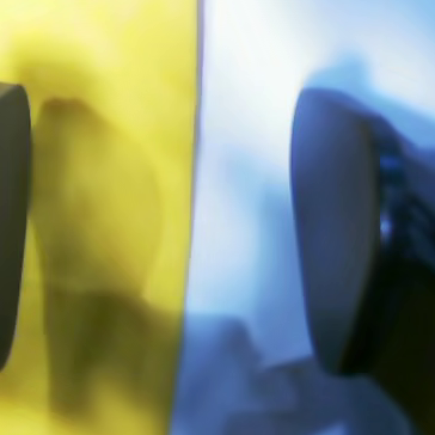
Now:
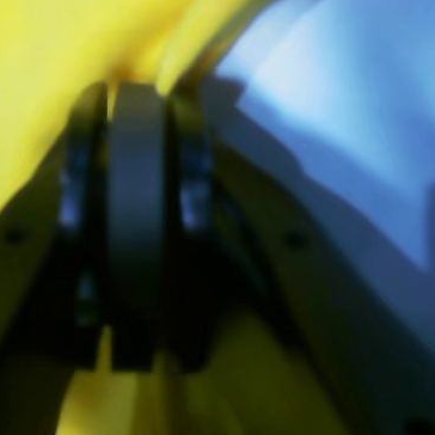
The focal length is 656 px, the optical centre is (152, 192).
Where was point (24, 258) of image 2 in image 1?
on the gripper
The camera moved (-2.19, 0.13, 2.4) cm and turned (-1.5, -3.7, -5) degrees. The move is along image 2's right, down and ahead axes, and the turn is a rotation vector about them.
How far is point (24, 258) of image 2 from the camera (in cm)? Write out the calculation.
Match in image 1: it moves with the camera, so can't triangulate
Estimated depth ≈ 7.9 cm
